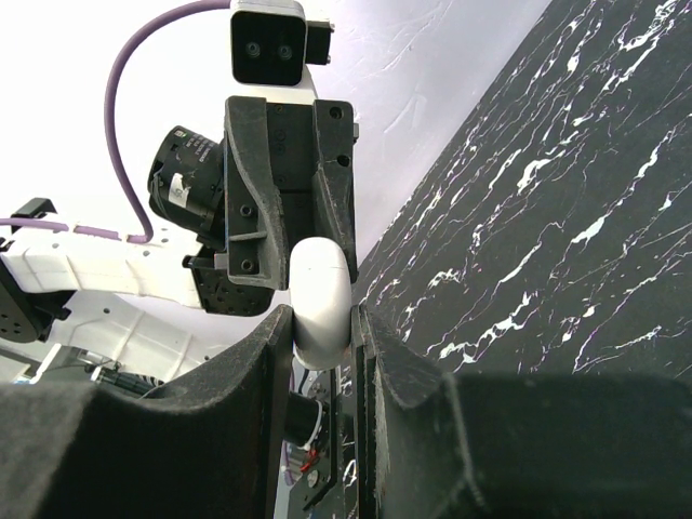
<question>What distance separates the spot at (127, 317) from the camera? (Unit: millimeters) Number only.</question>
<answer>472</answer>
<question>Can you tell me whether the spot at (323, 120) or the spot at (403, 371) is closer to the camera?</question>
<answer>spot at (403, 371)</answer>
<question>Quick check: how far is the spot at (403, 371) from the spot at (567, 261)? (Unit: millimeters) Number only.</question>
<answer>283</answer>
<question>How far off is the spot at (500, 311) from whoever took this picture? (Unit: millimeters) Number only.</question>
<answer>362</answer>
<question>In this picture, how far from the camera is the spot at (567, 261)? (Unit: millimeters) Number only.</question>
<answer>320</answer>
